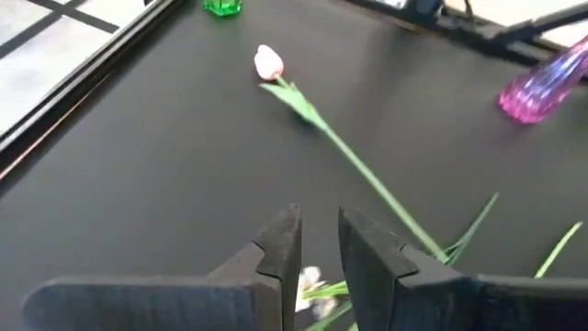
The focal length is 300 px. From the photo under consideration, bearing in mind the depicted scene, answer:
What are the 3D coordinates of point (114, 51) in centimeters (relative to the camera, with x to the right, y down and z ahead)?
(-23.0, -14.7, 37.4)

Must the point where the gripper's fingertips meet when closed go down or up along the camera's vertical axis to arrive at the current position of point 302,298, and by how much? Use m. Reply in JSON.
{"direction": "down", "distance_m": 0.098}

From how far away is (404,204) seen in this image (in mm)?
336

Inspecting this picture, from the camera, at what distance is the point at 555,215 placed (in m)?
0.358

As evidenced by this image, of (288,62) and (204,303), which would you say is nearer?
(204,303)

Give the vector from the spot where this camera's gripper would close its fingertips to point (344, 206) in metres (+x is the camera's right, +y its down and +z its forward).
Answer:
(0.043, 0.023, 0.216)

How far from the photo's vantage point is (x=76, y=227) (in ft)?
0.903

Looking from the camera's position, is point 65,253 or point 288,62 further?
point 288,62

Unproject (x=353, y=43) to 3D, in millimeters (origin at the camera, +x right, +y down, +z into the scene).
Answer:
(91, -197, 471)

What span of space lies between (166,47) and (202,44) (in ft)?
0.159

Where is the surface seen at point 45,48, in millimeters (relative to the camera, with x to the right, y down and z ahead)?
(-1275, -610, 1500)

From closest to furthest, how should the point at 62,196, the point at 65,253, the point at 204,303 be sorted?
the point at 204,303
the point at 65,253
the point at 62,196

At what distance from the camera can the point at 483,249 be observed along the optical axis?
1.056ft

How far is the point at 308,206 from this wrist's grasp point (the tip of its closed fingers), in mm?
211

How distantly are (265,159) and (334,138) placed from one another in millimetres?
90

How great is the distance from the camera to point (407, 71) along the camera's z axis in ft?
1.494

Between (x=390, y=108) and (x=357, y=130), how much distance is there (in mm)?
68

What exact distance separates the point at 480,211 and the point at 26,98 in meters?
1.774

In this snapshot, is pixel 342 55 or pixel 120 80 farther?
pixel 342 55

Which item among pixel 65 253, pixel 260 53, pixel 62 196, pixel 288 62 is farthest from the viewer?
pixel 288 62

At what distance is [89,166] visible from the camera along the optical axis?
12.09 inches

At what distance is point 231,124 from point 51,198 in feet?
0.636

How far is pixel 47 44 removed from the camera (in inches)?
59.53

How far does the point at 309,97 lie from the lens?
0.400 metres

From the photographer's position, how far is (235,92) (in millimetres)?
386

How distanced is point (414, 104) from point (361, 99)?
7.9cm

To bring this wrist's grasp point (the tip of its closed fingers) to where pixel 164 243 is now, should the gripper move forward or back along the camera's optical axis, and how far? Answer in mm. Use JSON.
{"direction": "forward", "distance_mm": 170}
